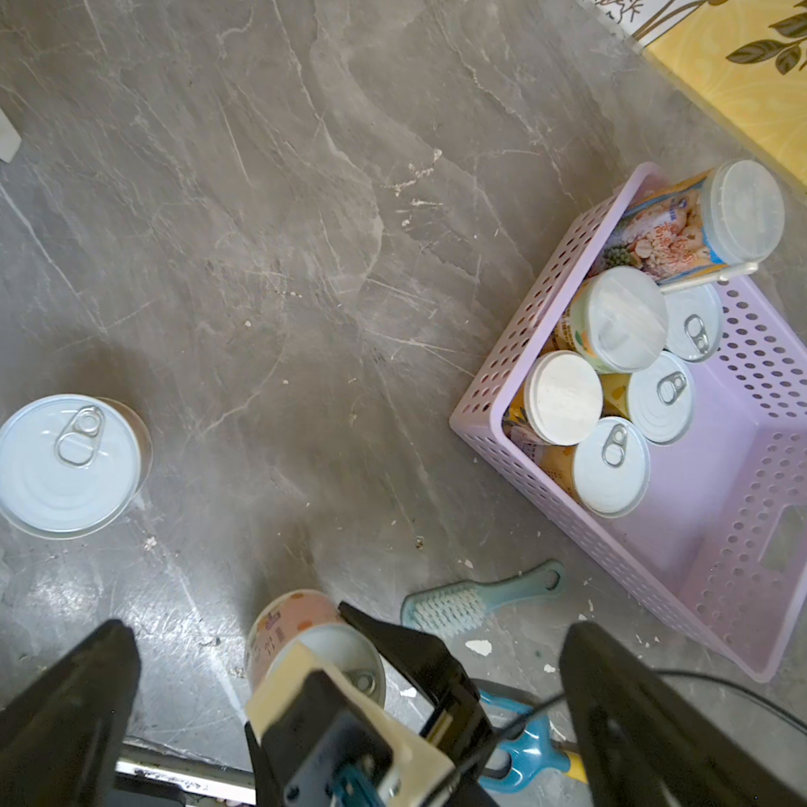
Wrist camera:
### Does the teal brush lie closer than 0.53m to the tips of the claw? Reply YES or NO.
YES

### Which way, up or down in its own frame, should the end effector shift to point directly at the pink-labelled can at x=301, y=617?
down

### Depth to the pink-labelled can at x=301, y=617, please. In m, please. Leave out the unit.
0.265

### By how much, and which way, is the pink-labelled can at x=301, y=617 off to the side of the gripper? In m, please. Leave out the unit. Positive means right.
-0.024

